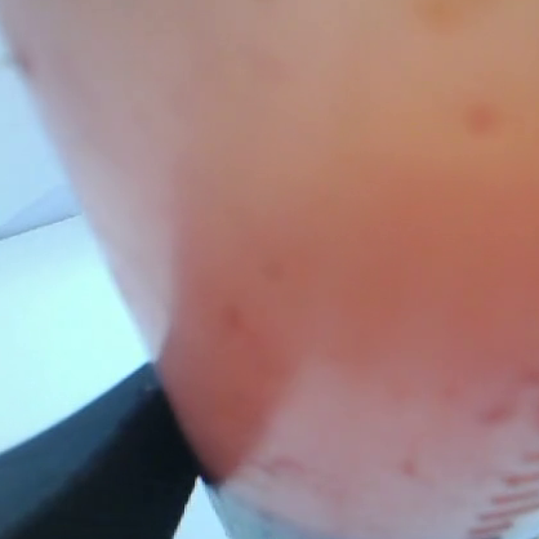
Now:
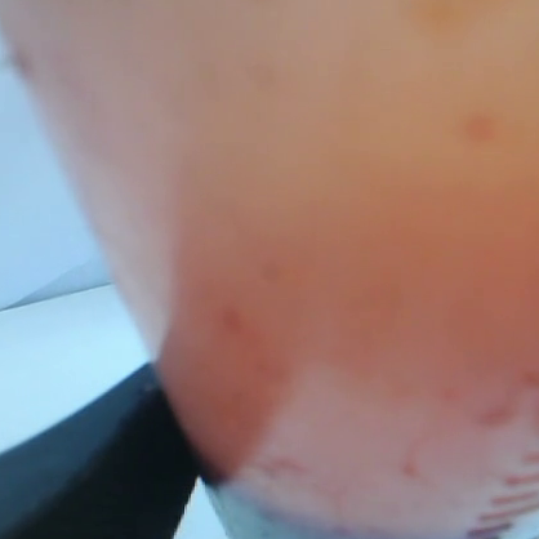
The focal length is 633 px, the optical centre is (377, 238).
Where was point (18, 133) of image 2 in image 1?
out of view
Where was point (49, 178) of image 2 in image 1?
out of view
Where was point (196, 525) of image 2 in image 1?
on the gripper
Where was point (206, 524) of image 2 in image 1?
on the gripper
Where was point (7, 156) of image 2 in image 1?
out of view
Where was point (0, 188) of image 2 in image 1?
out of view
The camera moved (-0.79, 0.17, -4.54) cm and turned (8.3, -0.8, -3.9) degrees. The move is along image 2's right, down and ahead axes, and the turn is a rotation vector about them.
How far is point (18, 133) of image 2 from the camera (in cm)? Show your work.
Match in image 1: out of view, so can't triangulate
Depth by eye ~ 55.0 cm
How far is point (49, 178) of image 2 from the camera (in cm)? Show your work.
Match in image 1: out of view, so can't triangulate
Depth by eye ~ 58.2 cm
